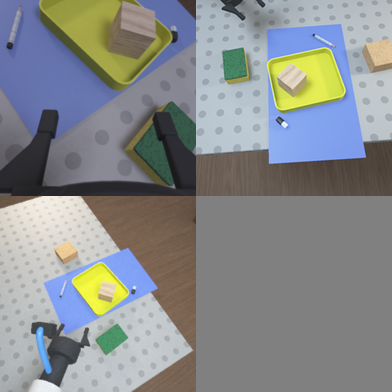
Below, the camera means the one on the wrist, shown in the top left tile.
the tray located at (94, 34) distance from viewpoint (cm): 30.4
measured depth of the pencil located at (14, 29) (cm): 25.8
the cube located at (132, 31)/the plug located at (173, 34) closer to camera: cube
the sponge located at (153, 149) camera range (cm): 22.5
